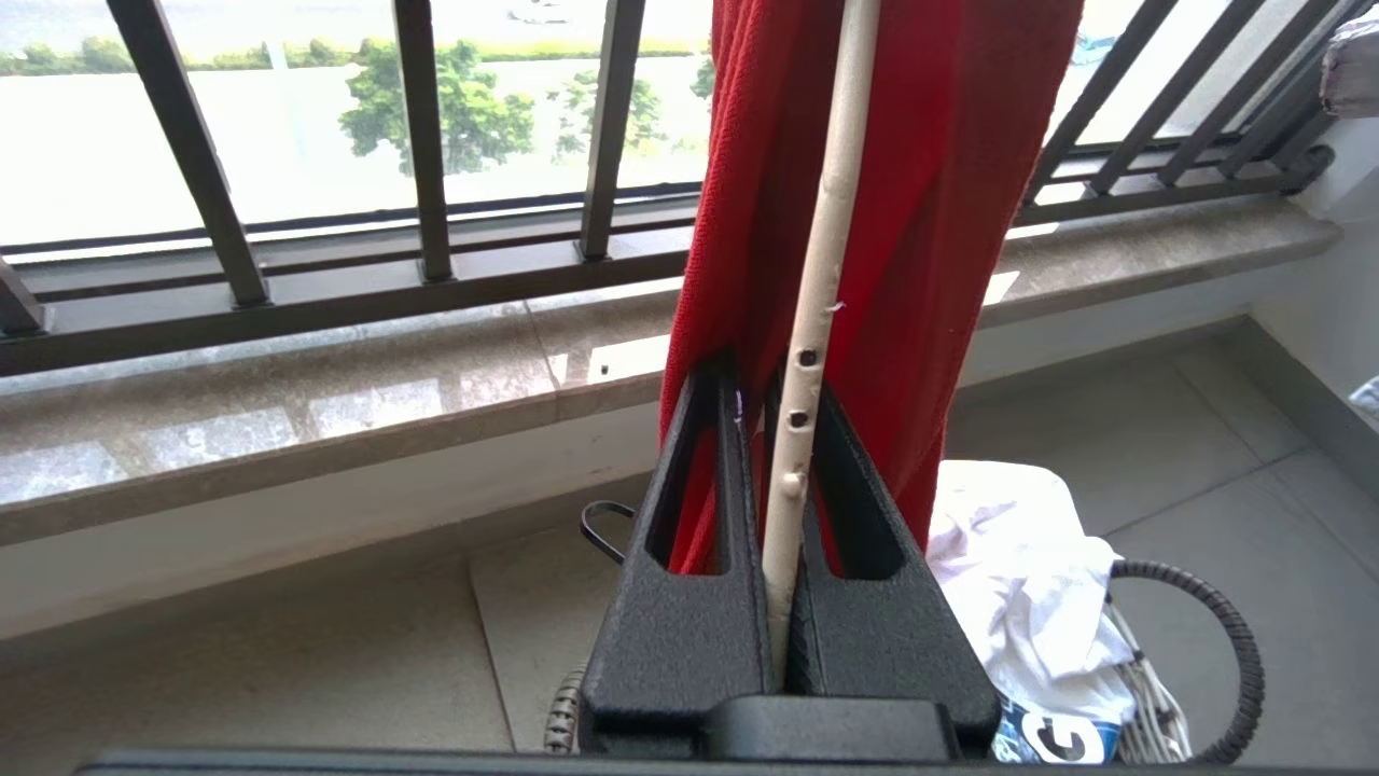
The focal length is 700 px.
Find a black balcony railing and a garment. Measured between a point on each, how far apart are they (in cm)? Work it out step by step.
Black balcony railing: pixel (433, 257), depth ≈ 53.2 cm
Garment: pixel (1021, 569), depth ≈ 47.6 cm
Gap across the image ≈ 47.8 cm
Depth gap = 53.2 − 47.6 = 5.6 cm
Total distance = √(gap across the image² + depth gap²) = √(47.8² + 5.6²) = 48.1 cm
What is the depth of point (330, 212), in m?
0.577
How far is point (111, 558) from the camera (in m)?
0.536
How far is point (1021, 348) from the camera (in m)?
0.915
